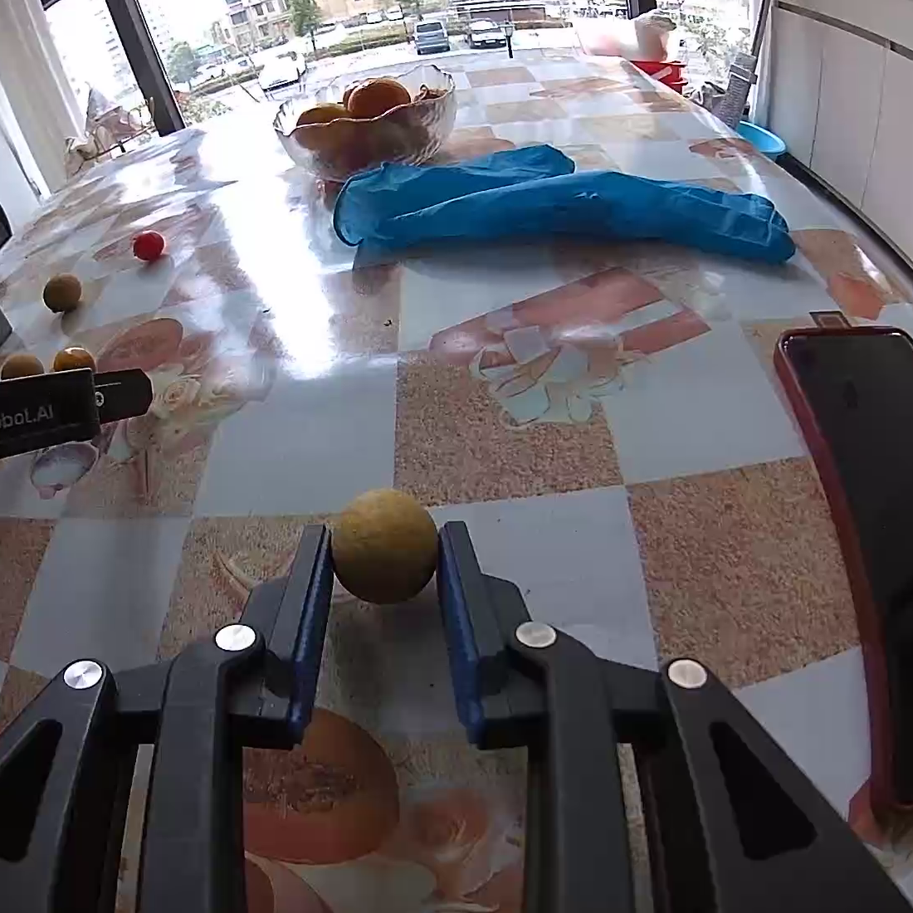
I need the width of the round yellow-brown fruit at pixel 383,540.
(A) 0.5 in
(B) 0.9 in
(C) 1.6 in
B
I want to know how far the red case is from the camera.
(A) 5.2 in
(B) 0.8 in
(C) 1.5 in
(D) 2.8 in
A
